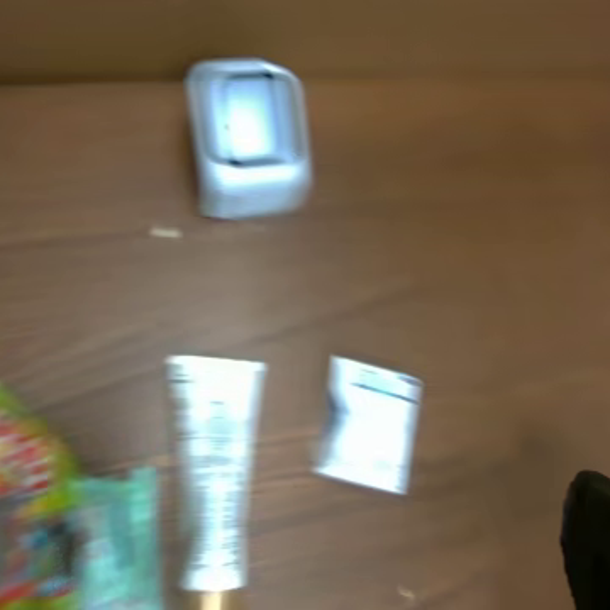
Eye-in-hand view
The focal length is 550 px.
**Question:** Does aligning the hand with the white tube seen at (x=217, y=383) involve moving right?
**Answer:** nope

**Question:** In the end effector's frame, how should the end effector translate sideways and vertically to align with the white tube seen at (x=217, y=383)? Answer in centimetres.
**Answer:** 4.5 centimetres to the left, 20.8 centimetres down

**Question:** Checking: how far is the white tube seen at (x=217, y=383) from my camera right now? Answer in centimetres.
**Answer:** 49.5 centimetres

